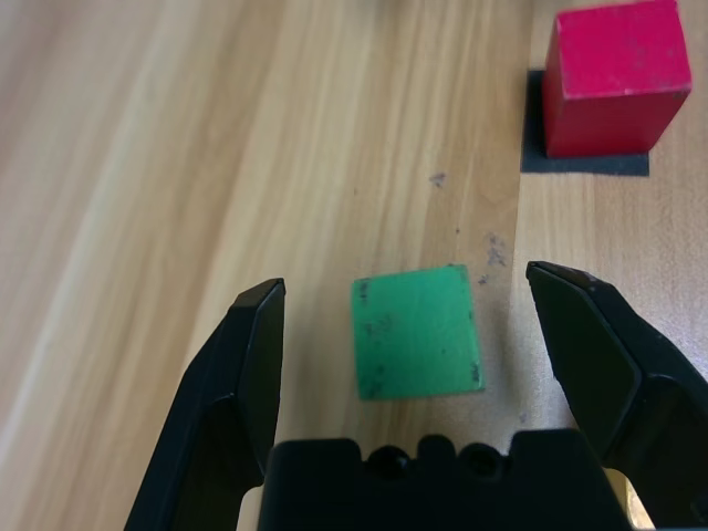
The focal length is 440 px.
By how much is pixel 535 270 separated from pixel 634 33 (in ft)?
0.348

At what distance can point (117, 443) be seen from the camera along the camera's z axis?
182 mm

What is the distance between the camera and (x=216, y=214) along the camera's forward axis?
0.698 ft

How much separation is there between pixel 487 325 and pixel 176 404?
12.2 centimetres

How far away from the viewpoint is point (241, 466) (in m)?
0.083

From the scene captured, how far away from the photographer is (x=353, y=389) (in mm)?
171

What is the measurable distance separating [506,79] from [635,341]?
0.517 ft

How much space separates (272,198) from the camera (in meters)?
0.208

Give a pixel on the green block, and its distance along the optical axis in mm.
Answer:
[414, 331], 138 mm

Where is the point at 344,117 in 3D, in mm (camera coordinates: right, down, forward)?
(-5, -74, 214)

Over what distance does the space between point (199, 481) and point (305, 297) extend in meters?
0.121

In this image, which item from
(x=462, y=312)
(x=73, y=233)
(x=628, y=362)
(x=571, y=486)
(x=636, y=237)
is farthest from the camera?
(x=73, y=233)

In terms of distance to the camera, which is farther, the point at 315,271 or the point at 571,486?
the point at 315,271

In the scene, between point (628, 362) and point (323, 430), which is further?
point (323, 430)

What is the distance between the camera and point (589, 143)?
0.172m

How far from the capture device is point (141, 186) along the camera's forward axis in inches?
9.09

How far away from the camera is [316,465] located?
6.1 centimetres

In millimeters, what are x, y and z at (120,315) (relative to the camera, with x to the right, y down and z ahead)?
(-111, 22, 205)
